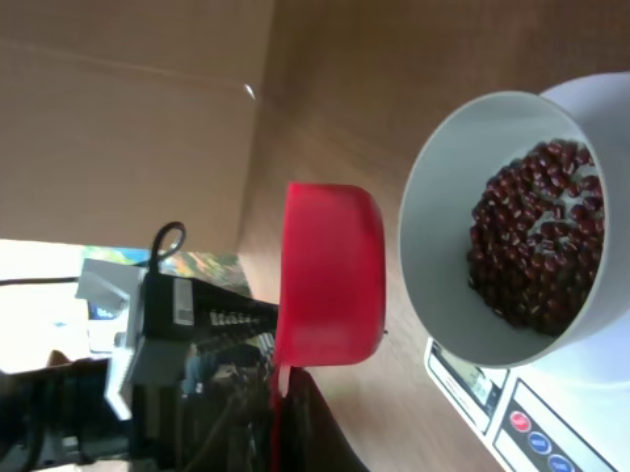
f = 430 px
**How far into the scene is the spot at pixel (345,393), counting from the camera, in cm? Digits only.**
49.2

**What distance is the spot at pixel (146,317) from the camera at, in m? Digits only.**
0.184

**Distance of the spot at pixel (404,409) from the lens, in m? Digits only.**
0.385

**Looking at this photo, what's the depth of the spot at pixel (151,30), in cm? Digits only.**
81.1

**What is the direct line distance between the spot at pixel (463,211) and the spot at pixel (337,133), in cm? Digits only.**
31.8

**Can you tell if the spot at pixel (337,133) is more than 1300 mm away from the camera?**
Nope

